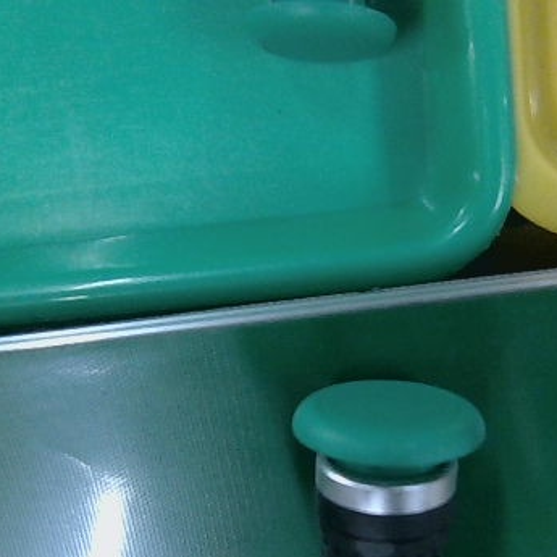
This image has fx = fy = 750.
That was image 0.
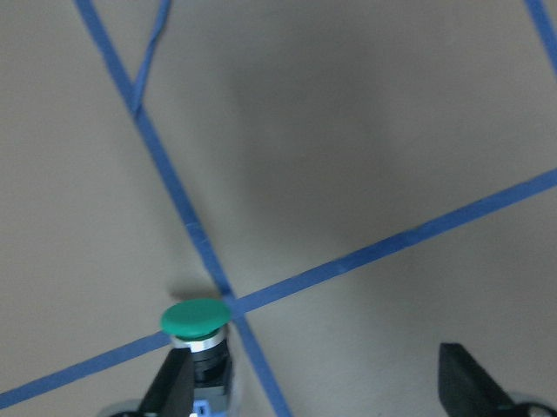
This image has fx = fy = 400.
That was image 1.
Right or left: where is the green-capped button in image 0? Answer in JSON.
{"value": "right"}
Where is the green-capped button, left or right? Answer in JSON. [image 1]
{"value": "left"}
